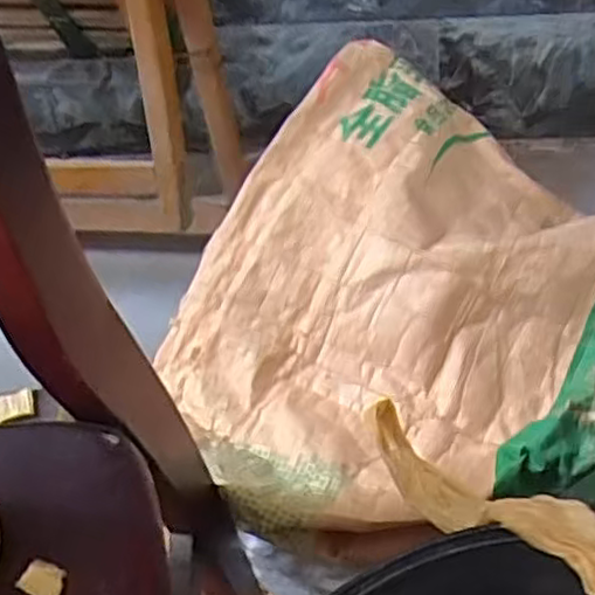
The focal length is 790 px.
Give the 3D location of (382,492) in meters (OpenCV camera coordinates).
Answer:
(0.061, 0.139, 0.552)

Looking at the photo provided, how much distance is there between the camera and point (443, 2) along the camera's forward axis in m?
1.05

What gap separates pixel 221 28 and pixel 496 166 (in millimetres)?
479

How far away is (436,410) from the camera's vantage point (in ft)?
2.06

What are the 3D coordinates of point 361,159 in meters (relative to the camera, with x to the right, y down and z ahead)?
(0.060, -0.123, 0.713)

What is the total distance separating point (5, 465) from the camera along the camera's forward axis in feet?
1.31

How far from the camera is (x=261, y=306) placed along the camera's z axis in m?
0.70

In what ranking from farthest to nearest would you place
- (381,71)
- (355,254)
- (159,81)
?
(159,81) > (381,71) > (355,254)

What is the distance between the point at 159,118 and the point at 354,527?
527 mm

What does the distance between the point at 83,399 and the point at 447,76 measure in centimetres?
88.2

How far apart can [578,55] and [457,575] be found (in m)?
0.95

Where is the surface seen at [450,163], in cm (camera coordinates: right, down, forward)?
(14.6, -12.6, 73.6)

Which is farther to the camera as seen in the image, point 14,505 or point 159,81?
point 159,81

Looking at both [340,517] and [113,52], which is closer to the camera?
[340,517]

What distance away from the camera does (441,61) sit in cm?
112.0

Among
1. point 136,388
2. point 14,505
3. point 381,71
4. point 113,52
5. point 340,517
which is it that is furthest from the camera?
point 113,52

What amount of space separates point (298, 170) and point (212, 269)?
0.12 meters

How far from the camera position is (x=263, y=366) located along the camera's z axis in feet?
2.25

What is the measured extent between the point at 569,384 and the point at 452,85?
0.66 meters

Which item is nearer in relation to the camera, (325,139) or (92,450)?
(92,450)

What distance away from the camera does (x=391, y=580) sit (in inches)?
14.72

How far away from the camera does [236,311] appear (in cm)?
70.1

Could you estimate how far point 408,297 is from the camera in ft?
2.13
